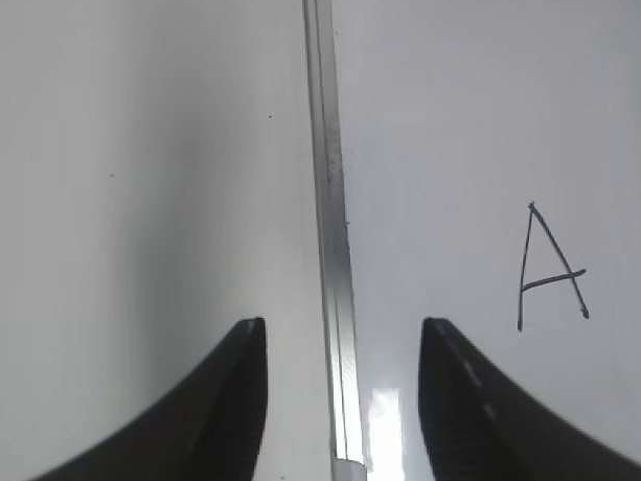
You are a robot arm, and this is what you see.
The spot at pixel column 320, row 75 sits 14in from the camera.
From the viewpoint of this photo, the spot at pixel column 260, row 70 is 14in away.
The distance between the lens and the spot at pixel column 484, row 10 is 15in.
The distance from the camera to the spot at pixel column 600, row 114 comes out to 14in.
